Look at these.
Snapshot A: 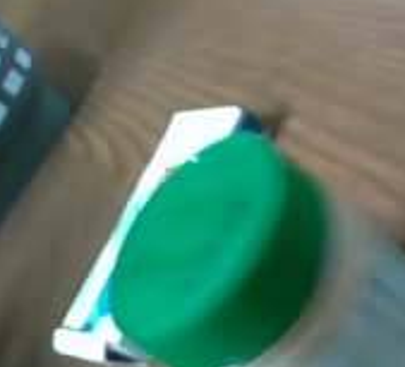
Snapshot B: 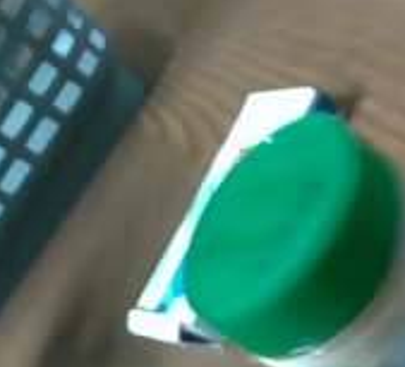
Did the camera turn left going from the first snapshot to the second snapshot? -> yes
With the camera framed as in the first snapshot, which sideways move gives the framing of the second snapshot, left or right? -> left
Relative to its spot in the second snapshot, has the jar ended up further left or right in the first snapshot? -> left
